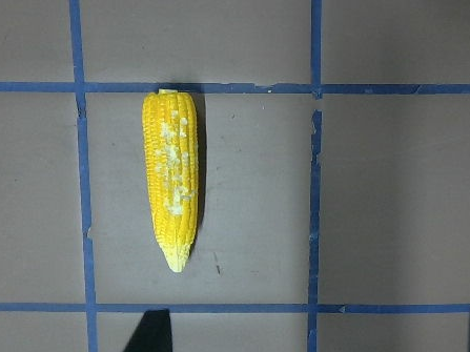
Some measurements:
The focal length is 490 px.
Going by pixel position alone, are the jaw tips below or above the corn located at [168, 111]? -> below
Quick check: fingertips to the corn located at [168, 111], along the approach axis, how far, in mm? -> 296 mm
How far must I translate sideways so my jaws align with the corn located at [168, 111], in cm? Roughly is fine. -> left: 12 cm
